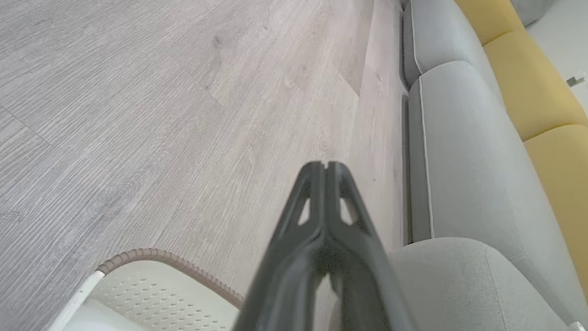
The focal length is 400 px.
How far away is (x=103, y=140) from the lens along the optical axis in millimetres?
604

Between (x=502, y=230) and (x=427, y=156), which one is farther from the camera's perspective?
(x=427, y=156)

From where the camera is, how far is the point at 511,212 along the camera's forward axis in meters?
0.992

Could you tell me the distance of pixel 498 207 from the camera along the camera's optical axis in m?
1.011

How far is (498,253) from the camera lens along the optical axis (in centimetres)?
68.9

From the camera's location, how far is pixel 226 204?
73.0cm

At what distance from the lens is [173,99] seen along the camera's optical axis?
73.8 centimetres

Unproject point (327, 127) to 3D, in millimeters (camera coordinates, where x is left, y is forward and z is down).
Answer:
(-94, 1130, -112)

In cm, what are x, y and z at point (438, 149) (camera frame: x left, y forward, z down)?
(-49.4, 131.9, -5.4)

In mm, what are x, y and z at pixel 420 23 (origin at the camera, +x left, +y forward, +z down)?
(-726, 2155, -819)

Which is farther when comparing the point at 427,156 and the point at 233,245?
the point at 427,156

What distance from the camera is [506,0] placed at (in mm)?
2567

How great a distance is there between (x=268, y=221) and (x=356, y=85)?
822 millimetres

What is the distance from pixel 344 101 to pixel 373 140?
171 mm

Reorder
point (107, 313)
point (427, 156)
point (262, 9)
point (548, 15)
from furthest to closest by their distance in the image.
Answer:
point (548, 15) → point (427, 156) → point (262, 9) → point (107, 313)

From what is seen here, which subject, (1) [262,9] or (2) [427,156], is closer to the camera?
(1) [262,9]

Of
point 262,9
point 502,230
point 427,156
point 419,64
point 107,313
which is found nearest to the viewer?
point 107,313

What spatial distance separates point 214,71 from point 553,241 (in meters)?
1.076

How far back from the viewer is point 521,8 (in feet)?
9.881

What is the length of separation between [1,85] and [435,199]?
1041 mm

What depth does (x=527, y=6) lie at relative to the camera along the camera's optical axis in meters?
2.998

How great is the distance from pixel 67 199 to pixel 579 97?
8.654ft

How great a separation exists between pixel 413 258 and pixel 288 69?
0.624 m
